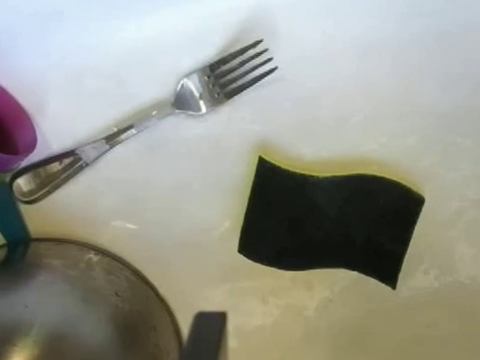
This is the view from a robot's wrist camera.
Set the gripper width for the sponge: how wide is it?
Somewhere near 6.7 cm.

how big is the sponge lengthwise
11.5 cm or so.

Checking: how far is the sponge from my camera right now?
Somewhere near 46.5 cm.

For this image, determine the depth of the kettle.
I'd say 41.1 cm.

